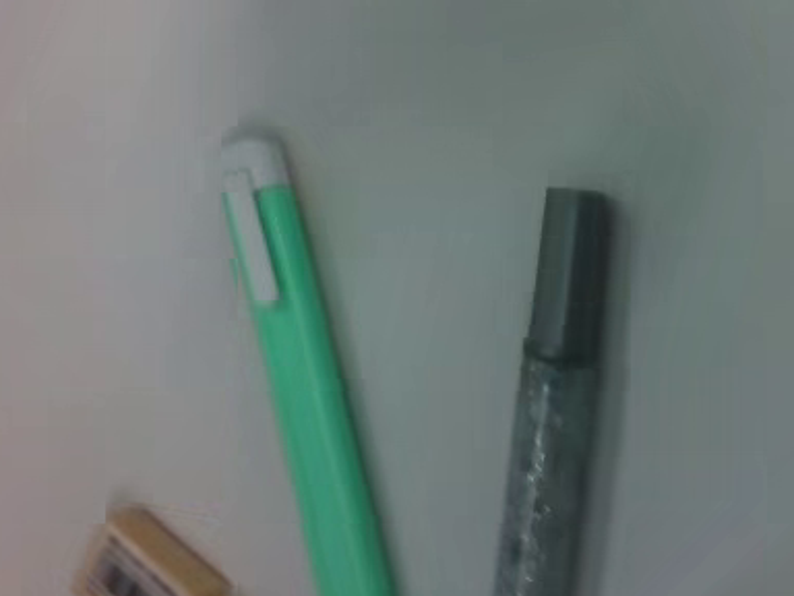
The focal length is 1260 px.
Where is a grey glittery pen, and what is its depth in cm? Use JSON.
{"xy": [542, 497], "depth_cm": 24.0}
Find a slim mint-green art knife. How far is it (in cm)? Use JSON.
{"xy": [321, 433], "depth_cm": 26.1}
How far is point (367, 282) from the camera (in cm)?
26.9
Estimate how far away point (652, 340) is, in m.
0.241
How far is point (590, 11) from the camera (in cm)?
24.8
